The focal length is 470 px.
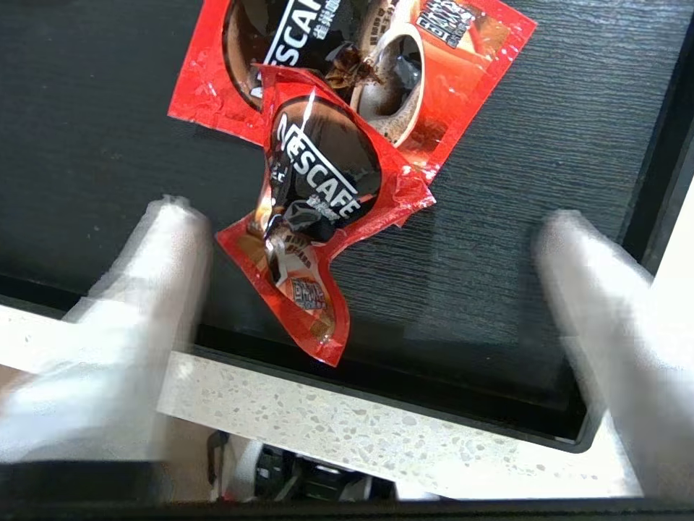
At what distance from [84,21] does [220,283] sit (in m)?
0.098

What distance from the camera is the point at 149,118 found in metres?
0.156

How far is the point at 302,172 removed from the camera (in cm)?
12.2

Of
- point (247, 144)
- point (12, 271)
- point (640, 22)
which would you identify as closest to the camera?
point (640, 22)

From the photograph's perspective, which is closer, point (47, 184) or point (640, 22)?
point (640, 22)

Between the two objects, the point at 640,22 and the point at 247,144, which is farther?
the point at 247,144

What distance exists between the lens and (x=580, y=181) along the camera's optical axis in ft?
0.421

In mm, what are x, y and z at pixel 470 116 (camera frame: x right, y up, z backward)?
(33, 39, -126)

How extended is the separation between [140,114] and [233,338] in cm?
8.4

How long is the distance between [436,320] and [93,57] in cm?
14.4

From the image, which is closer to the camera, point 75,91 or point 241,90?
point 241,90

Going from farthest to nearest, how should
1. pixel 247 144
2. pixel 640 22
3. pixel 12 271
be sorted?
pixel 12 271 → pixel 247 144 → pixel 640 22

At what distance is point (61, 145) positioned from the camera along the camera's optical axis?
168 mm

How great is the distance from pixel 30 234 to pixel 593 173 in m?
0.204

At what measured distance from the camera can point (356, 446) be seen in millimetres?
175

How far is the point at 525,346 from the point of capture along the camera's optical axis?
0.146 metres

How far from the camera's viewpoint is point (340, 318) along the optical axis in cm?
12.9

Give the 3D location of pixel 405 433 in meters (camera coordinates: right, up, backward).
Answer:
(0.021, -0.062, -0.168)

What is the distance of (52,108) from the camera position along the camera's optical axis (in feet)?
0.540

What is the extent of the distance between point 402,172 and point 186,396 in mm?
130

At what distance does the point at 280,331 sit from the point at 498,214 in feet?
0.279

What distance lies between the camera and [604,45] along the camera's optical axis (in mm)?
117

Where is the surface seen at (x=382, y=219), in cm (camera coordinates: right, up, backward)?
(0.9, 1.1, -12.8)
